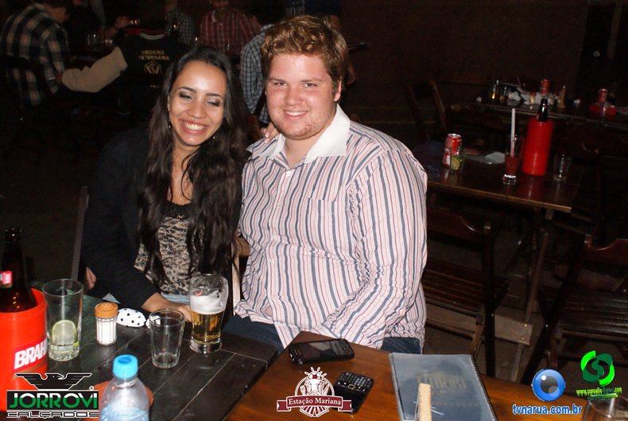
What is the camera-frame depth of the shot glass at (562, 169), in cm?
290.1
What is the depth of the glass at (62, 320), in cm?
122.8
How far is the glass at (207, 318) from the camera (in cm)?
129.7
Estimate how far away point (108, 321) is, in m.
1.266
